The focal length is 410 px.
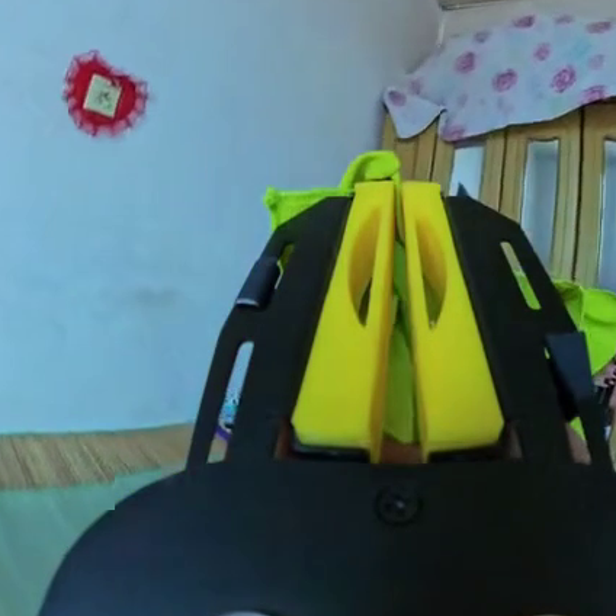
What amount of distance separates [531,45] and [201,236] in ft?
5.847

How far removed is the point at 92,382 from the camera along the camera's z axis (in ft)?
3.964

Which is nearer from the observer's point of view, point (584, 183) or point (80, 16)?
point (80, 16)

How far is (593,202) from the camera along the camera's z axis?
4.945 feet

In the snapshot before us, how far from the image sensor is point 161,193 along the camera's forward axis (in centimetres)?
126.1

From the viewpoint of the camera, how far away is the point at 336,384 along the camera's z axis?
2.93 inches

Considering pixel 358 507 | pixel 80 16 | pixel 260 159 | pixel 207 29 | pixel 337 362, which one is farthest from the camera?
pixel 260 159

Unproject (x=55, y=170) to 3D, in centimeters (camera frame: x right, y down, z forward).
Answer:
(-72.3, -32.8, 101.2)

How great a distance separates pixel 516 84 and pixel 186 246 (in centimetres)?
166.9

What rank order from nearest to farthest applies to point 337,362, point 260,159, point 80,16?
point 337,362 < point 80,16 < point 260,159

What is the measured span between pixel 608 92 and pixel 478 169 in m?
0.753

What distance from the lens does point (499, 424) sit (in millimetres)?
65

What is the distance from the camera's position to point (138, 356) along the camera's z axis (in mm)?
1313

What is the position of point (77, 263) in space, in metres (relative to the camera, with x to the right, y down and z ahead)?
(-0.670, -0.091, 1.116)

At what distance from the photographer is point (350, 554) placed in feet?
0.171

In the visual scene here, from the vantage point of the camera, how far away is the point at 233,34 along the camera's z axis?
1.267 meters

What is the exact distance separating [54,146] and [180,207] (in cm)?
45.5

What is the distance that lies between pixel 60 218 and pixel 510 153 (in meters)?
1.901

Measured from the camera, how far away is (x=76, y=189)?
1.066 m

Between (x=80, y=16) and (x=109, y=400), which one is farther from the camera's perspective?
(x=109, y=400)

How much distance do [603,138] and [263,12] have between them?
1613 mm

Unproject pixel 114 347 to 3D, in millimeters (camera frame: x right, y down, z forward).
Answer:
(-604, 147, 1248)

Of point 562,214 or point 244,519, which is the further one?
point 562,214
